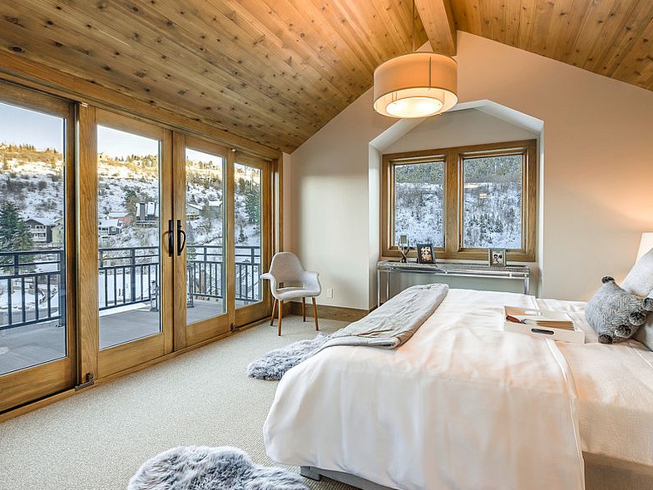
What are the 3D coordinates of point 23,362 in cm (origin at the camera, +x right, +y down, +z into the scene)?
(-197, 76, 248)

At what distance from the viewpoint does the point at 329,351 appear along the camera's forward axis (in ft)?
5.45

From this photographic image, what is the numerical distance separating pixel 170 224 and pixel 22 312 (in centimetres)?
126

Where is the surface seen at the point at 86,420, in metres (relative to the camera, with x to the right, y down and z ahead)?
(-1.47, 1.08, 2.34)

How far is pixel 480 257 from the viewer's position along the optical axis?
4.39 m

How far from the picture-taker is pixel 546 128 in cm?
350

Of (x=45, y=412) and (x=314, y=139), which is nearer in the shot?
(x=45, y=412)

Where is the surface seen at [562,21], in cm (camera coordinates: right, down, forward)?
(192, -182, 278)

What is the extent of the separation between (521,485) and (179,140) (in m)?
3.55

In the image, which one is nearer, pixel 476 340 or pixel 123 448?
pixel 476 340

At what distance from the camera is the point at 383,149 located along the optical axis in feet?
15.9

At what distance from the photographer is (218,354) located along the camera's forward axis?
137 inches

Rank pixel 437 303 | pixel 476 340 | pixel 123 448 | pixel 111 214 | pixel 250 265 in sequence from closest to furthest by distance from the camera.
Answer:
pixel 476 340, pixel 123 448, pixel 437 303, pixel 111 214, pixel 250 265

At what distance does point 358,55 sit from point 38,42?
2.62m

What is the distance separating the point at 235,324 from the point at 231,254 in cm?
82

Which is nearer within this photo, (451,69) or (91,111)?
(451,69)

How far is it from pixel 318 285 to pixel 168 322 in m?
1.64

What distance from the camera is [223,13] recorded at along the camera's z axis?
257 cm

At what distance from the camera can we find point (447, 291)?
114 inches

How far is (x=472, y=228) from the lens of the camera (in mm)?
4449

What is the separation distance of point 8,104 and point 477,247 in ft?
14.8

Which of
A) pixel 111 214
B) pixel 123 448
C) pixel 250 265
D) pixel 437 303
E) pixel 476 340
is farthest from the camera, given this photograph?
pixel 250 265

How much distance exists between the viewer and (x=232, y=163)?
4129 millimetres
